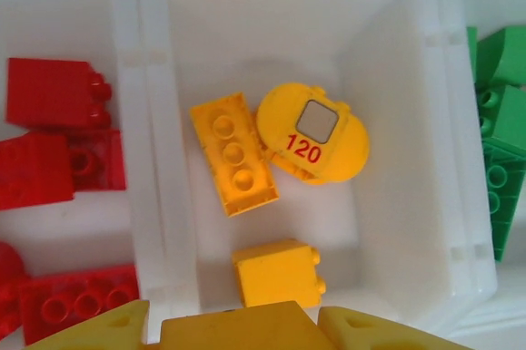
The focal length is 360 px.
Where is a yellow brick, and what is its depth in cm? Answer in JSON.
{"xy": [276, 273], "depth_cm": 18.1}
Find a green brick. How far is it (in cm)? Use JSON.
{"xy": [501, 51], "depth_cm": 20.0}
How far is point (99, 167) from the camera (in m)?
0.18
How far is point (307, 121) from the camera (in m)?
0.18
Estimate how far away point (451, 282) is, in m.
0.14
